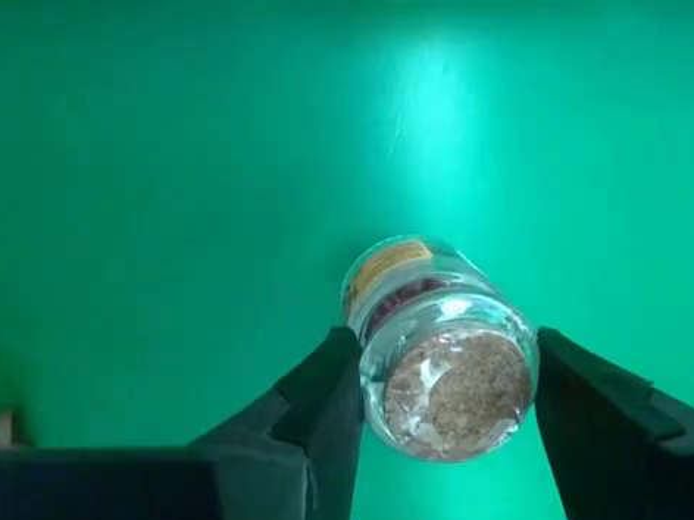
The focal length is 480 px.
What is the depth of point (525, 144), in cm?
17.7
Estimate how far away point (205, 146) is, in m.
0.161
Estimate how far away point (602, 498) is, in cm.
7.2
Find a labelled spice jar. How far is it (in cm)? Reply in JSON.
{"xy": [449, 362], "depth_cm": 8.7}
